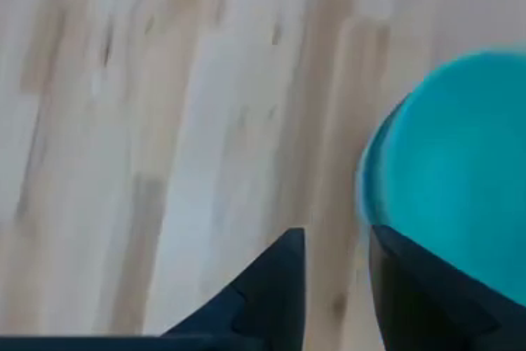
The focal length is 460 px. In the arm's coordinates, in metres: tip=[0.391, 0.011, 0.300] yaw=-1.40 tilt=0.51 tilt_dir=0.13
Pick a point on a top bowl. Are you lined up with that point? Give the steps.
Top bowl: at (502, 169)
Where the gripper would land: (298, 244)
Offset right in the picture ≈ 0.128 m
Offset up in the picture ≈ 0.048 m
Picture right, in the arm's axes = (cos(yaw), sin(yaw)) = (cos(-1.40), sin(-1.40)) = (0.170, -0.985)
Picture up, in the arm's axes = (-sin(yaw), cos(yaw)) = (0.985, 0.170)
Move = offset right × picture right + offset up × picture up = 0.128 × (0.170, -0.985) + 0.048 × (0.985, 0.170) = (0.069, -0.118) m
New position = tip + move = (0.391, 0.011) + (0.069, -0.118) = (0.460, -0.107) m
Distance to move = √(0.069² + (-0.118)²) = 0.137 m
Lined up (within 0.02 m)? 0.137 ≥ 0.02, so no
